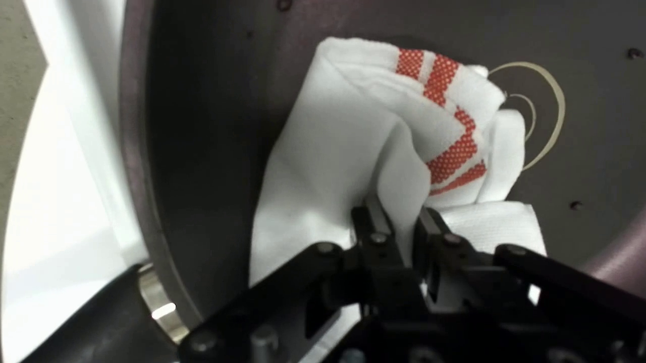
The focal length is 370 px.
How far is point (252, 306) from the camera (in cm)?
9.4
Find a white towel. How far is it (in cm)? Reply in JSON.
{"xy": [397, 131], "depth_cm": 15.3}
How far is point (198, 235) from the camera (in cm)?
15.0
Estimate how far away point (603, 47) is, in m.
0.182
